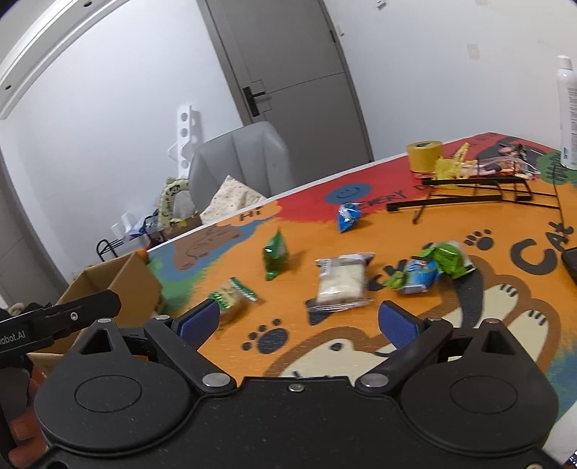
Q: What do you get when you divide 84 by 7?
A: Dividing 84 by 7 gives 12.
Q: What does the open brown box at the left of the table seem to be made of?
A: Cardboard
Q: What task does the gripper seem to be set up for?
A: Picking up small packs
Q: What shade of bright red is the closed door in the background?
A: The door in the background is grey, not red.
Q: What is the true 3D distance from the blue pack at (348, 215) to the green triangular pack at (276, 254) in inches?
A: About 5.0 inches.
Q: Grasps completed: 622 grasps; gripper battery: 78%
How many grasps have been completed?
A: 622 grasps
